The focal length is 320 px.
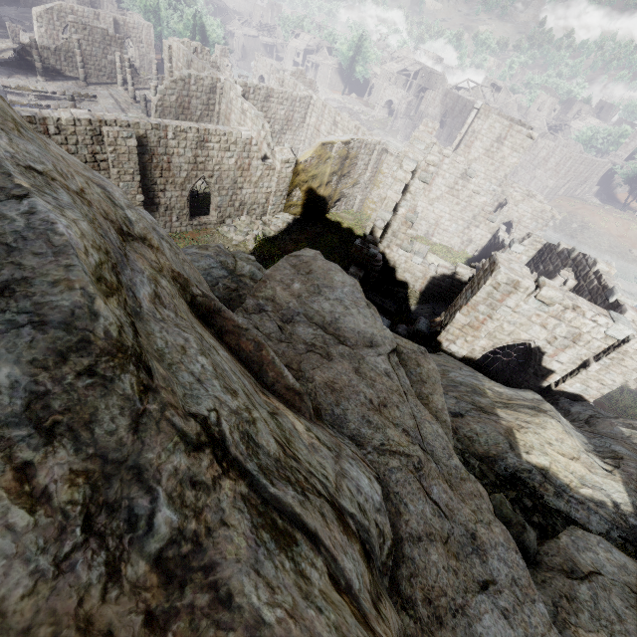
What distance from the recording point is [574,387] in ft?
38.1

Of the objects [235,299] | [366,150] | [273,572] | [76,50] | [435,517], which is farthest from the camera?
[76,50]

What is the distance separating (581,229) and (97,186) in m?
63.9

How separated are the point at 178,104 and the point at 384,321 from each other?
24023 millimetres

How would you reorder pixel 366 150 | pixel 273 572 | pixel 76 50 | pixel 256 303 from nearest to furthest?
pixel 273 572 → pixel 256 303 → pixel 366 150 → pixel 76 50

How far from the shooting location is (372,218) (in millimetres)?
20672

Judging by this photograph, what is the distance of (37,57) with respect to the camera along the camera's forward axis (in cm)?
2984

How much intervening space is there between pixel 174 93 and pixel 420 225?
22465 millimetres

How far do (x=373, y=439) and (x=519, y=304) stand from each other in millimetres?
9894

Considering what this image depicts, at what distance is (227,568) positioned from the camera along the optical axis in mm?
1117

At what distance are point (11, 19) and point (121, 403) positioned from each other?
71.9 m

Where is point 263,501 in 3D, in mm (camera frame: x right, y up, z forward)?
(-253, -838, 1461)

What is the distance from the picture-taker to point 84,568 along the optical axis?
36.1 inches

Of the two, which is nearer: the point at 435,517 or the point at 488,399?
the point at 435,517

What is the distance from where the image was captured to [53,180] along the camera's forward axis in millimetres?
1967

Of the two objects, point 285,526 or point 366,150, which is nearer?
point 285,526

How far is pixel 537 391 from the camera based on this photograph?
12.7m

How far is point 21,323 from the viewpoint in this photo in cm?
122

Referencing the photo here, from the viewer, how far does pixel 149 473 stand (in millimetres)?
1215

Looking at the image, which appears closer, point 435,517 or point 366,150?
point 435,517

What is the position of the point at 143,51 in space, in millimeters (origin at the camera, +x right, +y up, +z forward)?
(-24817, 37968, 45250)

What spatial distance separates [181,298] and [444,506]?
10.3 feet

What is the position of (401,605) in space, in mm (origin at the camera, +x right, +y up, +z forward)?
(608, -2101, 2330)
